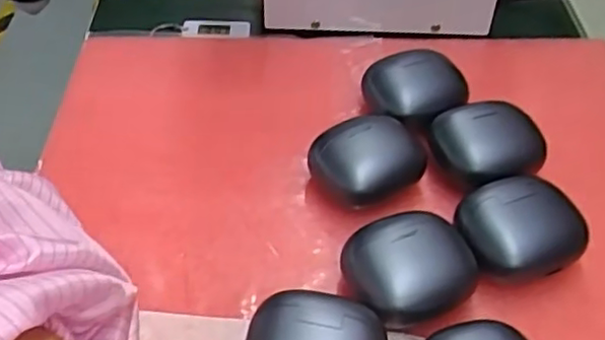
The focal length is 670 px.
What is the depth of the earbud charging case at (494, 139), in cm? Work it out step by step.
Opposite edges: (429, 144), (546, 144)
True size ≈ 6.2 cm
Size in the image = 546 − 429 = 117 px
Depth = focal length × true size / size in the image = 670 × 6.2 / 117 = 35.5 cm
